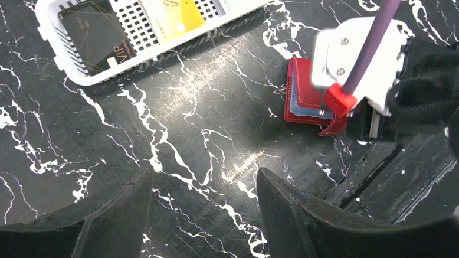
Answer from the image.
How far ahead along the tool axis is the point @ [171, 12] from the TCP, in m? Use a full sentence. The along-axis distance from the fingertips to the point @ [171, 12] works out to 0.221 m.
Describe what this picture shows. A dark, marble-look surface with a white basket holding a black item and a yellow item at the top left, and a purple rod with a red tip beside red, blue and white items at the right.
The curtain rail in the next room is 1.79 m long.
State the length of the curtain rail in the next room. The curtain rail is 1.79 m long.
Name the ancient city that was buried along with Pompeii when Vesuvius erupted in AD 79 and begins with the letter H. Herculaneum
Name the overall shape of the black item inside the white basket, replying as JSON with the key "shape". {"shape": "rectangular"}
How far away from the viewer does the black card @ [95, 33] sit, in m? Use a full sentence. The range from the camera to the black card @ [95, 33] is 0.287 m.
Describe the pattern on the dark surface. It has irregular white veins running across it, like marble.
